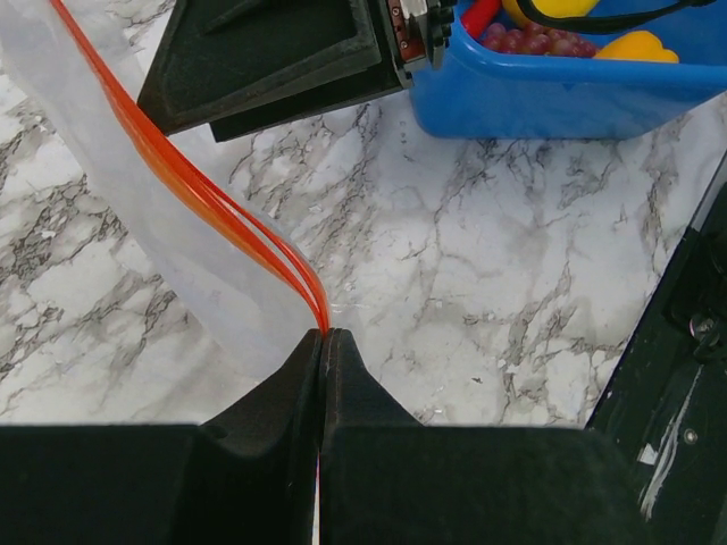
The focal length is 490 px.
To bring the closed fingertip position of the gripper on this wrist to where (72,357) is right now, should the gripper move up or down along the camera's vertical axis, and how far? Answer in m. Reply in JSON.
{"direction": "down", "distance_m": 0.035}

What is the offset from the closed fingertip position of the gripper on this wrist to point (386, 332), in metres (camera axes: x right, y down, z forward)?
(0.029, 0.025, 0.225)

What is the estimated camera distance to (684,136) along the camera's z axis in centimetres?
53.0

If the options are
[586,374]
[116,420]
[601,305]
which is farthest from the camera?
[601,305]

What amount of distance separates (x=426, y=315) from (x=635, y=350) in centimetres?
19.0

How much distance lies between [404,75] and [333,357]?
0.369 ft

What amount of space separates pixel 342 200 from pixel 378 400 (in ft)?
1.06

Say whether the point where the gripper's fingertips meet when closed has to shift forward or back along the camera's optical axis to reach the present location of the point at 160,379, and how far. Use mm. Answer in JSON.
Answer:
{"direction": "forward", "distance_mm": 174}

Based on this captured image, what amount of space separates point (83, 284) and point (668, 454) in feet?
1.52

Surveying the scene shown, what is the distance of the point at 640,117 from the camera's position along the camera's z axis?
17.53 inches

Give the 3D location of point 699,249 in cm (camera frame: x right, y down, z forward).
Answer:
(32.0, -2.2, 47.5)

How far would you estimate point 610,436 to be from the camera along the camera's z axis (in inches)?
15.41

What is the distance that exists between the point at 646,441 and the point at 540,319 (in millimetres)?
127

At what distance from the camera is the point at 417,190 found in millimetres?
423

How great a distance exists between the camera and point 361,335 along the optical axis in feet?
1.21

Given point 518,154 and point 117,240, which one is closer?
point 117,240

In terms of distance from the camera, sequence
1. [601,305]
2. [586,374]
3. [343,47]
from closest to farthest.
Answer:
[343,47] → [586,374] → [601,305]

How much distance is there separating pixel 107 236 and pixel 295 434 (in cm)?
32.5

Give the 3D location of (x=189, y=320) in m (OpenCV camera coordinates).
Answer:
(-0.122, 0.034, 0.340)

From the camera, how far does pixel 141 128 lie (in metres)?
0.15

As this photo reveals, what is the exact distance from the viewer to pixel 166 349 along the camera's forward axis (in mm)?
329

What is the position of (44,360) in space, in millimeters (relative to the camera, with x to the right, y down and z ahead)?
(-205, 57, 308)

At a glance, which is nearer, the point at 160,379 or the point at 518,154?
the point at 160,379

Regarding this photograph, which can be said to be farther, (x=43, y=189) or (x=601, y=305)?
(x=601, y=305)

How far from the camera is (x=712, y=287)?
1.508 feet

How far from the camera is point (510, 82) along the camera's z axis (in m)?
0.35

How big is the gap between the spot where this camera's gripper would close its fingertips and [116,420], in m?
0.23
